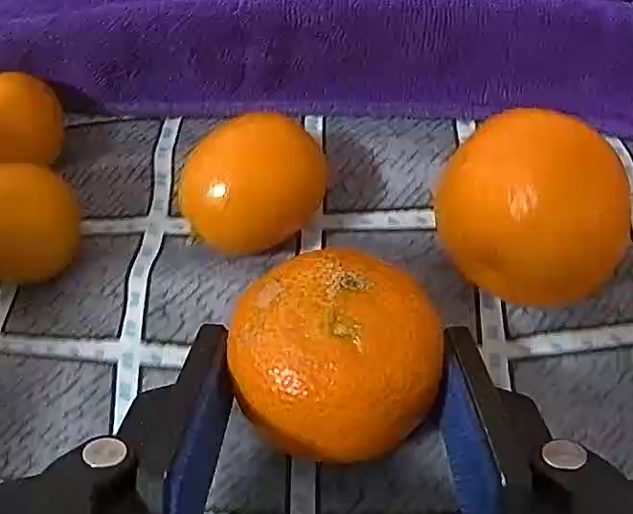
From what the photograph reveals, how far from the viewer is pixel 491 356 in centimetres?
12.4

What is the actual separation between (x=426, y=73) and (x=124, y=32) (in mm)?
82

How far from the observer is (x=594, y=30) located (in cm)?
12.8

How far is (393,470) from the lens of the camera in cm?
11.7

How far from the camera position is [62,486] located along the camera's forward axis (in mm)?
67

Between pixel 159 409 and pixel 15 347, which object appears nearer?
pixel 159 409

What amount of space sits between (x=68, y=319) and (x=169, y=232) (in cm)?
3.5

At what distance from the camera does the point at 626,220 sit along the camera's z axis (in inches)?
4.29

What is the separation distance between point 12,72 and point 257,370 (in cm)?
11.9

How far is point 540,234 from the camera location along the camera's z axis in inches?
4.19

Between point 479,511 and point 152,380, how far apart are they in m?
0.082

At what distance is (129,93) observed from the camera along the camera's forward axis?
0.161 m

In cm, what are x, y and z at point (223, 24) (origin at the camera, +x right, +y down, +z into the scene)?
(-2.4, -5.9, 14.1)

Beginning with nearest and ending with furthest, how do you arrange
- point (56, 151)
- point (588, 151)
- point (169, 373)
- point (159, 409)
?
point (159, 409), point (588, 151), point (169, 373), point (56, 151)

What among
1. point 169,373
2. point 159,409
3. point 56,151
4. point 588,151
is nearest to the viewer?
point 159,409

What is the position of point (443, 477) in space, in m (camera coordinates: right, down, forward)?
(0.026, 0.046, 0.115)

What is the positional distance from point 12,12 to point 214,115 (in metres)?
0.119

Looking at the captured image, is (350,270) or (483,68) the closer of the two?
(350,270)

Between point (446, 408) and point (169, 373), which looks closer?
point (446, 408)

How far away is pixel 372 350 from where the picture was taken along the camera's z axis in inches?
3.73

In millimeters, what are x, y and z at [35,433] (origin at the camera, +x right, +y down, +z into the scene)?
(-67, 44, 127)

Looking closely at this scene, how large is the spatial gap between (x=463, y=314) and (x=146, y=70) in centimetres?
10.7

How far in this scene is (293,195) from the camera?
0.131 meters
